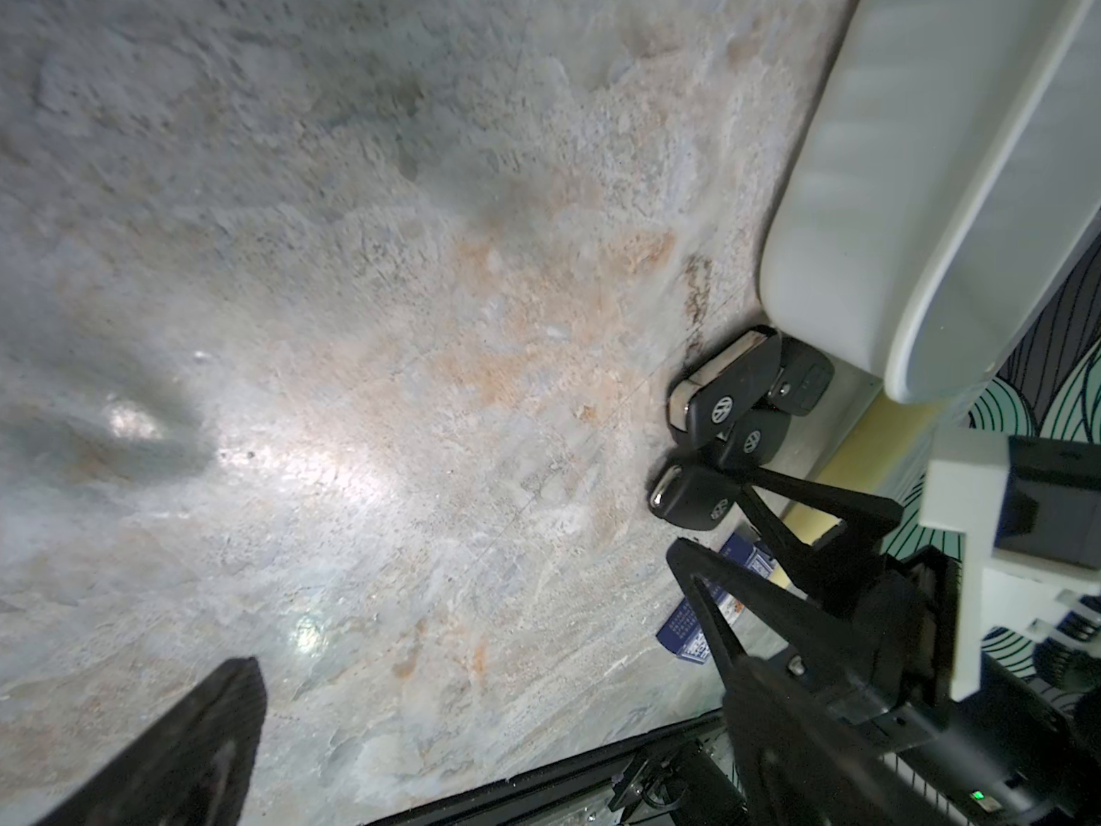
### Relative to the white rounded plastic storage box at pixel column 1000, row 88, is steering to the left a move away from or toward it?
Away from

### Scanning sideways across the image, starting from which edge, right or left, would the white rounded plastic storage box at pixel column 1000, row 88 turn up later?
Left

